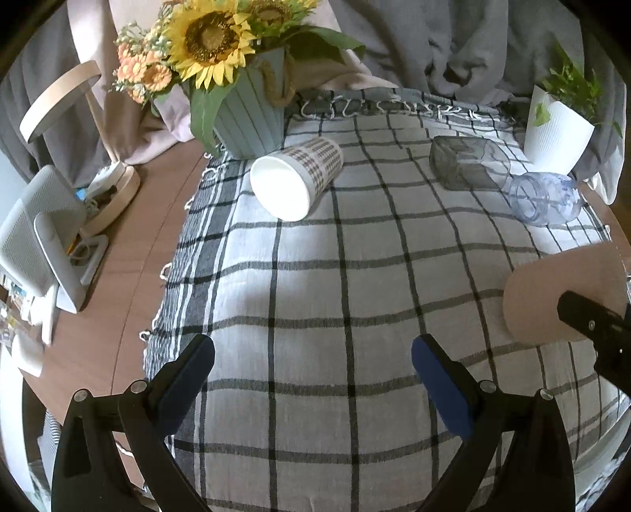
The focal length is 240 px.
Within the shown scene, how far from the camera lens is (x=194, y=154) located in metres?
0.392

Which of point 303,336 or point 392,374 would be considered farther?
point 303,336

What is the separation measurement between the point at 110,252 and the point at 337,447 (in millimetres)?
396

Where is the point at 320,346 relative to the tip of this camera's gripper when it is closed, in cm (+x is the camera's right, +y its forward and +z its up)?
(0.6, 4.7, -2.6)

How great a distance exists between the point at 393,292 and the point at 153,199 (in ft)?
1.273

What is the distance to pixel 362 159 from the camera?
29.9 centimetres

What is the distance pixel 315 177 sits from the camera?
0.719ft

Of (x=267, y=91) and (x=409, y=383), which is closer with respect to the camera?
(x=409, y=383)

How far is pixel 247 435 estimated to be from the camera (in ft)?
0.472

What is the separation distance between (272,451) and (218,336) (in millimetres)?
104

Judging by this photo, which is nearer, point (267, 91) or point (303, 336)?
point (303, 336)

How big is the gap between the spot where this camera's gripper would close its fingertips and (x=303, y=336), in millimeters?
57

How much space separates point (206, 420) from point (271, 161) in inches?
9.12

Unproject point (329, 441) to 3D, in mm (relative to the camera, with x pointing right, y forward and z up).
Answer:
(12, 138, -122)

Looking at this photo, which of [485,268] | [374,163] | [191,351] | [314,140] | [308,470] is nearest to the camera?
[191,351]

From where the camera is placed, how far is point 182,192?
1.058 ft

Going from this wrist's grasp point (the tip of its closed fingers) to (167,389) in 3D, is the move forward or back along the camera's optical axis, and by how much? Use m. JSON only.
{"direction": "back", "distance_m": 0.068}

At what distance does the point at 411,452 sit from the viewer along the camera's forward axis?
0.406 ft

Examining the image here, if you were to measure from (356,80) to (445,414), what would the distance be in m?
0.529

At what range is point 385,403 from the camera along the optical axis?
148 mm

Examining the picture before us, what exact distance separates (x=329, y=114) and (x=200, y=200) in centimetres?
27.7

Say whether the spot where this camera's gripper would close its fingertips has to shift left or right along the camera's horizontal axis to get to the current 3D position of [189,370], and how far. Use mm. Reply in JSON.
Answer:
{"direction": "left", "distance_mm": 47}

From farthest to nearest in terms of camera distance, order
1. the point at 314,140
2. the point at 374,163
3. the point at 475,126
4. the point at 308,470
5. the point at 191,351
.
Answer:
1. the point at 475,126
2. the point at 374,163
3. the point at 314,140
4. the point at 308,470
5. the point at 191,351

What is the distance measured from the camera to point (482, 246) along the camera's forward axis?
205mm

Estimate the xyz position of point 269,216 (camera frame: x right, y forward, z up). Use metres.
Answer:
(-0.047, 0.255, 0.055)

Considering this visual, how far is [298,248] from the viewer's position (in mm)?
228

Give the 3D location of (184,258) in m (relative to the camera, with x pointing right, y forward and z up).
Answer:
(-0.142, 0.242, 0.010)
